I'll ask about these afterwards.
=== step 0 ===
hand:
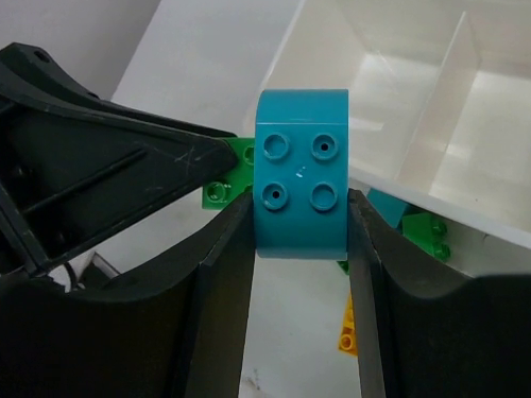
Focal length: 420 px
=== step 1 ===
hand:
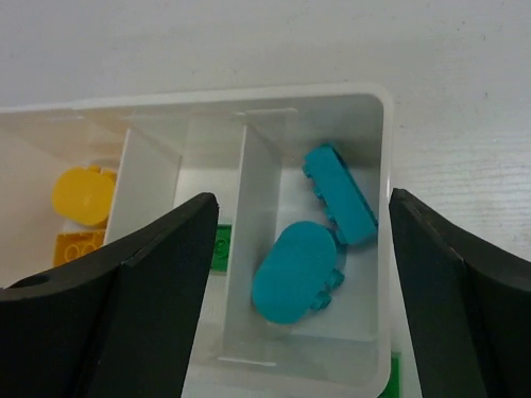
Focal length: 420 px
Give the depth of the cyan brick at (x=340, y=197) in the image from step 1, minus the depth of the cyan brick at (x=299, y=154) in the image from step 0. 4.6 inches
